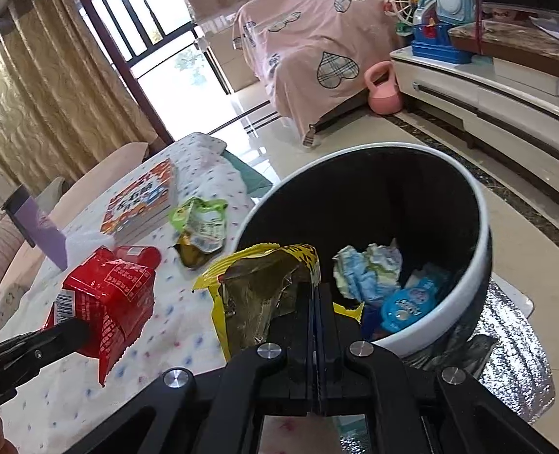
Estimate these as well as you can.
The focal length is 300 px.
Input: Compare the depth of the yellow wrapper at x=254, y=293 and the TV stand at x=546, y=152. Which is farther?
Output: The TV stand, I'd say.
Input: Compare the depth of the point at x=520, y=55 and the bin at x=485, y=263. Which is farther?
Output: The point at x=520, y=55, I'd say.
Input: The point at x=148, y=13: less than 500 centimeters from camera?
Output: yes
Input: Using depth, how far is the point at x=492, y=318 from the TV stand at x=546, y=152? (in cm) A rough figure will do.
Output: They're about 51 centimeters apart.
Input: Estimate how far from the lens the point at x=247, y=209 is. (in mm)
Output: 379 millimeters, roughly.
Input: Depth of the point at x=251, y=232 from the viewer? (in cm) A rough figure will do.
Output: Maybe 27 centimeters.
